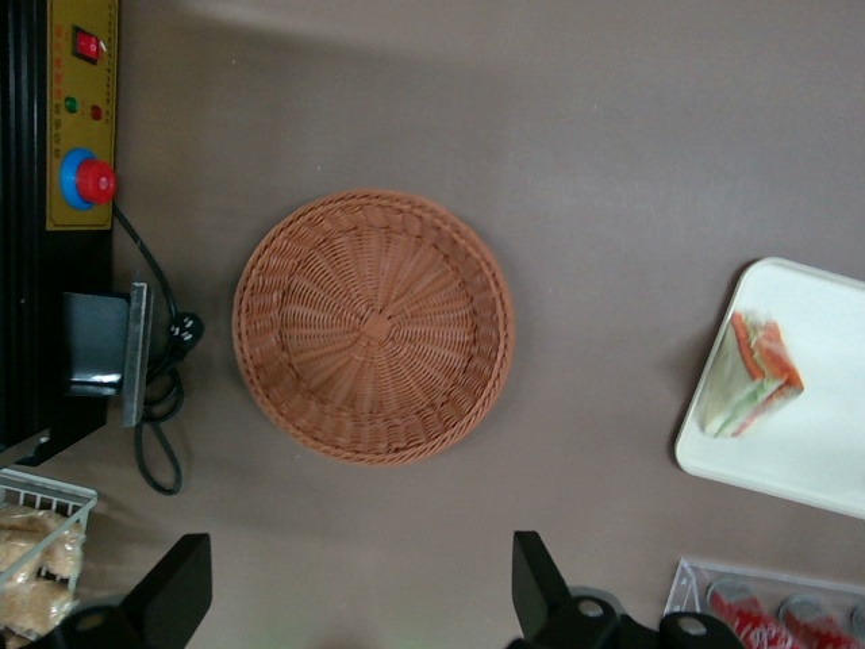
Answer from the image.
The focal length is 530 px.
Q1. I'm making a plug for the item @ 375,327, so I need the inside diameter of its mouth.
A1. 10.8 in

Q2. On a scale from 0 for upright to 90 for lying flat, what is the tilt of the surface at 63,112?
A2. 0°

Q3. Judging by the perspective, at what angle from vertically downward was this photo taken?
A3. 11°

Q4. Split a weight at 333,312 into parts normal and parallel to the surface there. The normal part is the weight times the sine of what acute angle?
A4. 90°

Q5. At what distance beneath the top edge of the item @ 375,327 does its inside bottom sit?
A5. 1.8 in

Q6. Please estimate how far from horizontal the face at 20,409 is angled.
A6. 64°

